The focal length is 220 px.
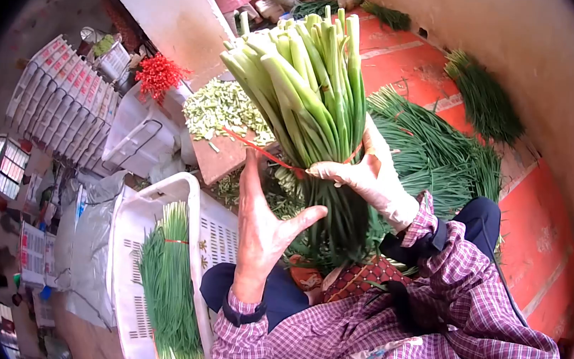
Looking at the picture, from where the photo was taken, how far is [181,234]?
68.9cm

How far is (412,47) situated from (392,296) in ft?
4.812

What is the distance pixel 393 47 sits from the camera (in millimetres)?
1108

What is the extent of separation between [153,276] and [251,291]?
67.7 cm

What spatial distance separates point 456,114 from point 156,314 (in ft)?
5.218

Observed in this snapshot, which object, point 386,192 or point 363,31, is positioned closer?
point 386,192

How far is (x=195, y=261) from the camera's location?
0.487 meters

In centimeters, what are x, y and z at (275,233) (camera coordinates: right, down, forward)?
(-1.4, 6.1, 24.5)

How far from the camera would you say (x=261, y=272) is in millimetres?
235

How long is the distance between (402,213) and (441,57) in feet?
4.725

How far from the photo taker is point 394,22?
1190 millimetres

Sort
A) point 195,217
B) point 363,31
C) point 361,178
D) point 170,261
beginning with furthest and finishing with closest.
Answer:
point 363,31, point 170,261, point 195,217, point 361,178

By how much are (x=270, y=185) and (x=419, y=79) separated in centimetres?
98.3

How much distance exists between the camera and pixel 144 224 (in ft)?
2.593

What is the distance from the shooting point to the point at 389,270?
0.486 metres

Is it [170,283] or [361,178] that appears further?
[170,283]

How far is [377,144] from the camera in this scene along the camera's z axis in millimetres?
241

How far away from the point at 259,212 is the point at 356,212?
0.500 feet

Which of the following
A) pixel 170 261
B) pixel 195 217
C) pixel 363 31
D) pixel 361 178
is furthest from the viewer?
pixel 363 31

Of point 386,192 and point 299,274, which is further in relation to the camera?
point 299,274

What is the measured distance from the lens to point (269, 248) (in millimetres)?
239

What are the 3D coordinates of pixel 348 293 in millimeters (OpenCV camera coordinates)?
(148, 278, 465)

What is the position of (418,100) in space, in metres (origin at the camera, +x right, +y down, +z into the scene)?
(0.641, -0.404, 0.885)
